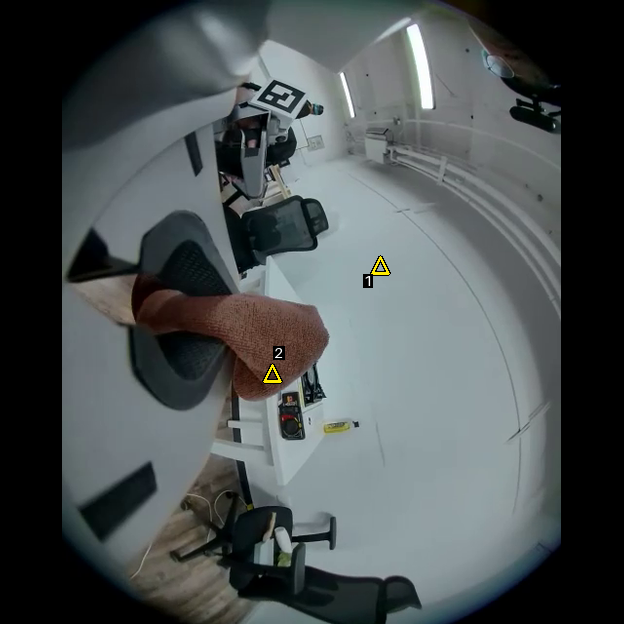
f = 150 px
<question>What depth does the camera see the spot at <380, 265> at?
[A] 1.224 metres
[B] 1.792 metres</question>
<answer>A</answer>
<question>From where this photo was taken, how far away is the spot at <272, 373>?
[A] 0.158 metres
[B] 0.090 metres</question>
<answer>B</answer>
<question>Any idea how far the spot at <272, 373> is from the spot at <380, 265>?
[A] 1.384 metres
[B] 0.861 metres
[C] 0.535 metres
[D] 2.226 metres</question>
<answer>A</answer>
